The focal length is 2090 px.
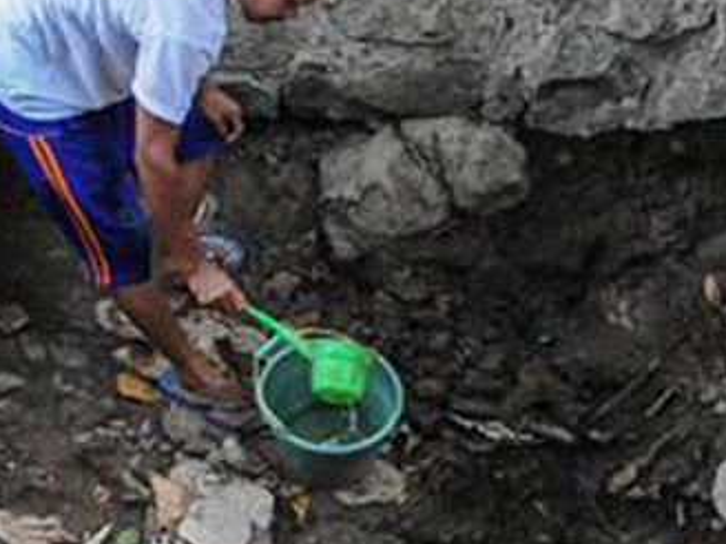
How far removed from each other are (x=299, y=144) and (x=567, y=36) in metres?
0.79

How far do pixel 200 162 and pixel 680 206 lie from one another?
1361 millimetres

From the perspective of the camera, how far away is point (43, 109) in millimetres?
4862

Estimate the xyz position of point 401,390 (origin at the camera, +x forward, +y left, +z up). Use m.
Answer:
(5.27, -0.10, -0.30)

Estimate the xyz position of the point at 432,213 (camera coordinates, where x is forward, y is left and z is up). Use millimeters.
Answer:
(5592, -186, 157)

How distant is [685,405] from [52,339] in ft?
5.47

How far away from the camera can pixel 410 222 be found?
559cm

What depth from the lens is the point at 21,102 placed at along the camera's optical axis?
4854mm

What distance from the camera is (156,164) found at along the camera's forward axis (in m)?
4.64

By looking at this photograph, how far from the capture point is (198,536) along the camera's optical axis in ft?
16.6

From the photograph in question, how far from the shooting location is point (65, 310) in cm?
555

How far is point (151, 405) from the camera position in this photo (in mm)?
5380

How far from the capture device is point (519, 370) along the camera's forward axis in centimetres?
564

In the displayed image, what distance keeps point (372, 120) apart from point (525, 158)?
0.42 meters

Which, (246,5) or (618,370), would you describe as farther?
(618,370)

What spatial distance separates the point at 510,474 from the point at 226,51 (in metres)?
1.35

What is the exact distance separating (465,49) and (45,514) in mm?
1605

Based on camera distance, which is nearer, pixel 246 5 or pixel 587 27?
pixel 246 5

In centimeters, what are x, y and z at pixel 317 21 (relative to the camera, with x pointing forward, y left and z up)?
(555, 12, 67)

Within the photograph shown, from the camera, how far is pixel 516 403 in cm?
558
